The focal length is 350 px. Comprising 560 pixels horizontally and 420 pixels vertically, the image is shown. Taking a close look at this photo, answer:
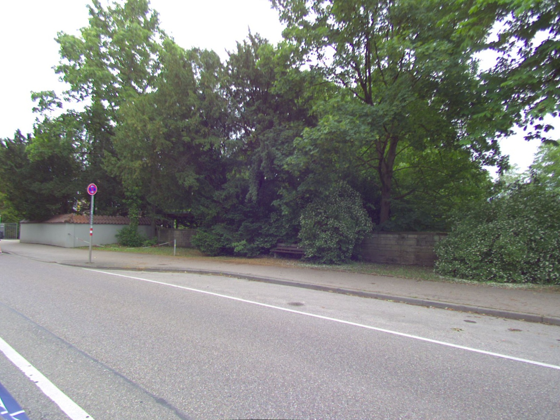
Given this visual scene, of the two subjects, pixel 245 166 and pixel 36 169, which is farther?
pixel 36 169

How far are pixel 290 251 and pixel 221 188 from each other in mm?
4896

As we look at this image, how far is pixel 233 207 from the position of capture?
1745 cm

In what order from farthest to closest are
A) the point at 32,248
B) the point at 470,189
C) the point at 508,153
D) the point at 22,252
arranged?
the point at 32,248
the point at 22,252
the point at 470,189
the point at 508,153

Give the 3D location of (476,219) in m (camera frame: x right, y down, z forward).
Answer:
(5.88, 0.28, 10.70)

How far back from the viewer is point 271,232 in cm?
1599

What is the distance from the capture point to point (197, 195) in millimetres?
20251

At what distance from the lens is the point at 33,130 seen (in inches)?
900

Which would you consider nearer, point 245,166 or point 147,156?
point 147,156

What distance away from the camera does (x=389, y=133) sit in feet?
38.7

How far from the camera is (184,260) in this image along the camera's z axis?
46.8 feet

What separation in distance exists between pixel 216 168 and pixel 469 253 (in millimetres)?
11740

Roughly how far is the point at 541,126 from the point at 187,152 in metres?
12.9

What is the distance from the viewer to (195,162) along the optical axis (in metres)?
17.5

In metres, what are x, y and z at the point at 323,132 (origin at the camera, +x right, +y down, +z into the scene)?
(1.17, -2.05, 9.58)

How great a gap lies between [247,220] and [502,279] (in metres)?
10.3

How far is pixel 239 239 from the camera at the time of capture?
54.0 feet

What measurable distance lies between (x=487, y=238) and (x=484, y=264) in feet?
2.32

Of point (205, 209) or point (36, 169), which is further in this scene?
point (36, 169)

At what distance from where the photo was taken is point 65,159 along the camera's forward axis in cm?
2255

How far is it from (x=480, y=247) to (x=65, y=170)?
23.7m

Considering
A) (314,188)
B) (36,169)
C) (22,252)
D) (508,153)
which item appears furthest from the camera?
(36,169)

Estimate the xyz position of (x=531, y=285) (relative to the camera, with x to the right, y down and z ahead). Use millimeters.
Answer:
(6402, 1862, 9167)
